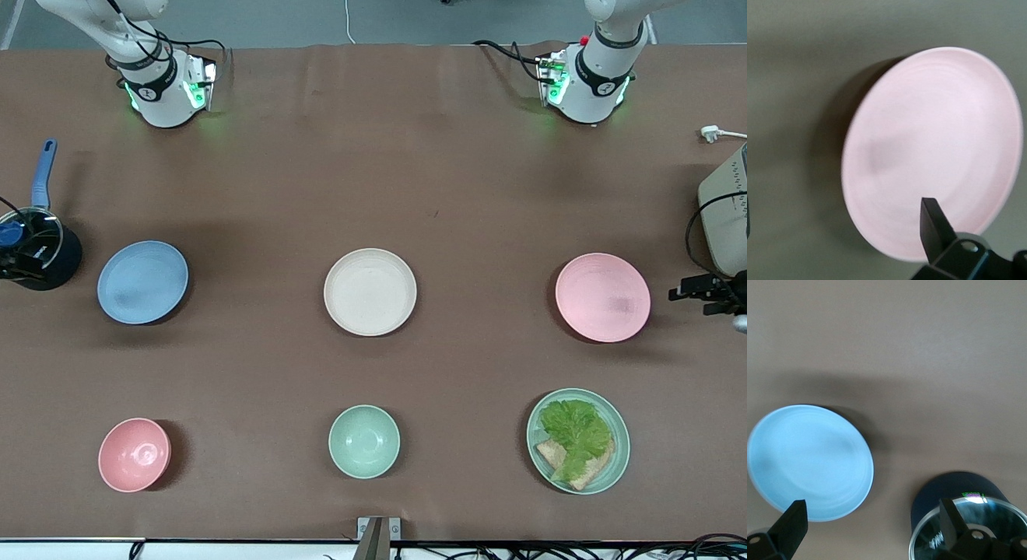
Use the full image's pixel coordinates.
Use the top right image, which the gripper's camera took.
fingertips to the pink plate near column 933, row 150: 159 mm
